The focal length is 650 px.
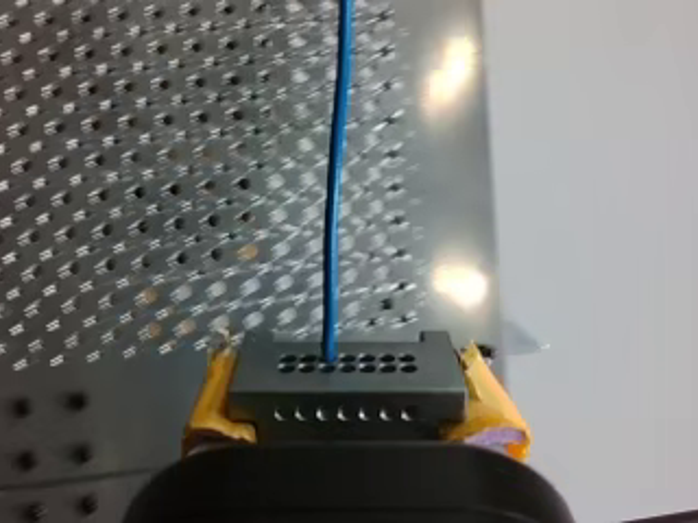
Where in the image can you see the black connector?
(345, 367)

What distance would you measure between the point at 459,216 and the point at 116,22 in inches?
8.95

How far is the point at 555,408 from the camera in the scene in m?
0.446

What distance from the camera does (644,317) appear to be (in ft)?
1.470

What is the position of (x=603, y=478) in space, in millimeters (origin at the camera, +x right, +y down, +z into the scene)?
(176, 151, 457)

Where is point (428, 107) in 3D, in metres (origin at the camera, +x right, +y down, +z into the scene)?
(0.048, -0.092, 0.398)

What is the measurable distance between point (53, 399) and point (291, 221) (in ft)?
0.557

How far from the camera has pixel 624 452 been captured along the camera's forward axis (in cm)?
45.7

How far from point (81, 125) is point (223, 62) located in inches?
3.46

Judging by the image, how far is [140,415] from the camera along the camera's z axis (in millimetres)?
377

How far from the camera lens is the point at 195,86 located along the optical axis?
1.255 feet

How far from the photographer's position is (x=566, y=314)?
438 mm

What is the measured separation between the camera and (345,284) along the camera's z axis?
39.2 cm

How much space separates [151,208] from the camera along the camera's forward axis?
378mm

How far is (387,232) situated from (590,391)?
0.184m

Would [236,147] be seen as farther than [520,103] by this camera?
No

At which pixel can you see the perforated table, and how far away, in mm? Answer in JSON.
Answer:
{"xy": [35, 164], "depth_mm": 368}

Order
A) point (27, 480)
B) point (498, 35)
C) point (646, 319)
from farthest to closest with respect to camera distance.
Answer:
point (646, 319)
point (498, 35)
point (27, 480)

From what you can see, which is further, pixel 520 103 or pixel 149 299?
pixel 520 103

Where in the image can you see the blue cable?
(337, 164)
